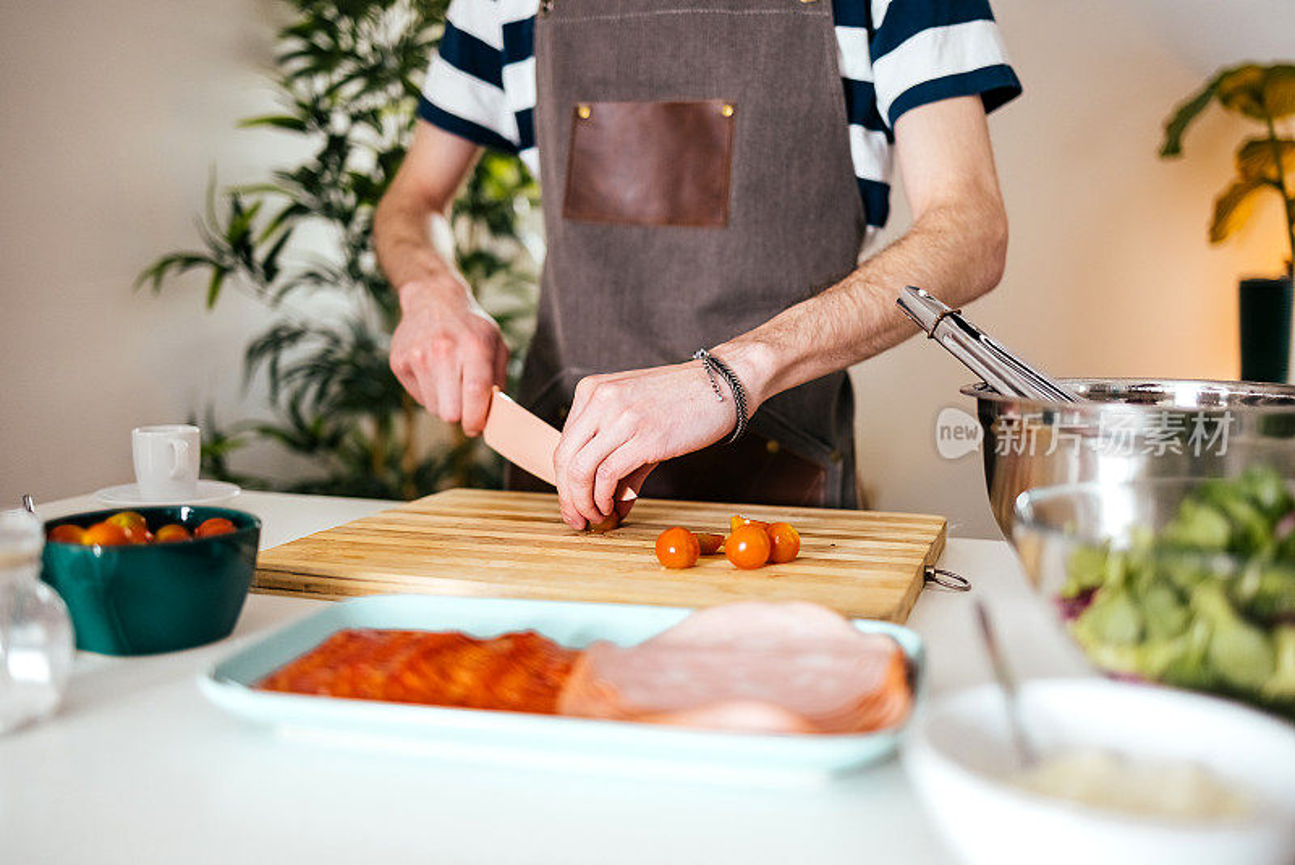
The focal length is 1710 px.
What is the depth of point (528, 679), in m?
0.915
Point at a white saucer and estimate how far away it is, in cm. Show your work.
Location: (141, 501)
Endpoints: (96, 498), (240, 491)
Span in pixels = √((240 − 96)² + (498 − 491)²) = 144 px
Physical span ≈ 12.5 cm
Distance from the camera = focal length × physical span / span in pixels = 1710 × 12.5 / 144 = 148.4 cm
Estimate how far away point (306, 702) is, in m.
0.885
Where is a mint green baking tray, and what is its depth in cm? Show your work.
Location: (530, 726)
Endpoints: (199, 677), (899, 736)
Span in pixels = √((899 − 199)² + (736 − 677)²) = 702 px
Physical span ≈ 36.1 cm
Distance from the camera = focal length × physical span / span in pixels = 1710 × 36.1 / 702 = 87.9 cm
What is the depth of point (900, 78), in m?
1.487
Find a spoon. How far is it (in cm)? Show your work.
Location: (1007, 689)
Endpoints: (978, 598), (1030, 765)
Span in pixels = √((1030 − 978)² + (765 − 598)²) = 175 px
Physical span ≈ 8.1 cm
Distance from the camera = focal length × physical span / span in pixels = 1710 × 8.1 / 175 = 79.1 cm
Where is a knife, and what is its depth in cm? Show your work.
Location: (534, 443)
Endpoints: (486, 417), (636, 498)
Span in pixels = √((636 − 486)² + (498 − 417)²) = 170 px
Physical span ≈ 14.2 cm
Distance from the camera = focal length × physical span / span in pixels = 1710 × 14.2 / 170 = 142.8 cm
